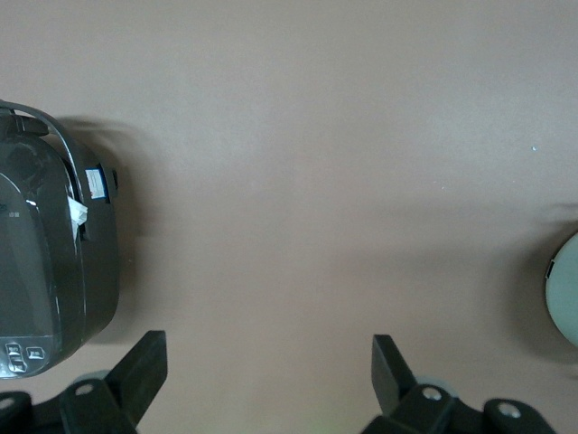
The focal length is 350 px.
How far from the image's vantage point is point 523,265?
610 millimetres

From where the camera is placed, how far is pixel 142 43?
0.581 m

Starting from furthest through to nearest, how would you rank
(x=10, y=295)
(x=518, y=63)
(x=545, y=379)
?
(x=545, y=379)
(x=518, y=63)
(x=10, y=295)

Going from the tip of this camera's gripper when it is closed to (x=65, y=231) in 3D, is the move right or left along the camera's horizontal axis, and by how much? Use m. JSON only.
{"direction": "left", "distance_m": 0.299}

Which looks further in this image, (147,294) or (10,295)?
(147,294)

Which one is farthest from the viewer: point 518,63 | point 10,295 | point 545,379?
point 545,379

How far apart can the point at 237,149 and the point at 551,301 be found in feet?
1.927

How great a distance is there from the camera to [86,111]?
0.602 metres

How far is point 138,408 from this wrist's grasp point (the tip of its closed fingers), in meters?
0.060

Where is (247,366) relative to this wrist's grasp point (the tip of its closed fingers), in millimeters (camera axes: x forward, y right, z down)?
(500, -73, 215)

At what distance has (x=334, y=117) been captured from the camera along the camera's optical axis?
586 mm

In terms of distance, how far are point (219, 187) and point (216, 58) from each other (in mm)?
215

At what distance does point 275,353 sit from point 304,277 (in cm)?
16.1

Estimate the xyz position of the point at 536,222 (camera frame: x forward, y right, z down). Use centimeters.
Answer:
(59.8, 42.2, 0.3)

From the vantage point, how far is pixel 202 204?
62.0cm

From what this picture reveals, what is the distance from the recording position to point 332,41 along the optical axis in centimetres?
56.8

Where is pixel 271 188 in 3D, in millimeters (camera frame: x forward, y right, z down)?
(609, -36, -56)

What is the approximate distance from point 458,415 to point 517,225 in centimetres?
60.6

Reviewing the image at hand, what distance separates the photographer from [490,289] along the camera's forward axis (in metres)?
0.620

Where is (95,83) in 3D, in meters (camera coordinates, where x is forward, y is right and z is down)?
(0.594, -0.337, -0.235)

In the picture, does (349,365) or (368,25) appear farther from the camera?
(349,365)

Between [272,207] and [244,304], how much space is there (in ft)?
0.614

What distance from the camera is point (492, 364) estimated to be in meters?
0.640

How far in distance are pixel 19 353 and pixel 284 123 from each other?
20.27 inches

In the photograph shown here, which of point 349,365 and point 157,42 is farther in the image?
point 349,365

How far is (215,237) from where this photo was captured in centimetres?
62.8

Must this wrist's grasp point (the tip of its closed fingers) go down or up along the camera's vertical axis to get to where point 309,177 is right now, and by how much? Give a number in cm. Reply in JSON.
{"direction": "up", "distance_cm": 13.6}
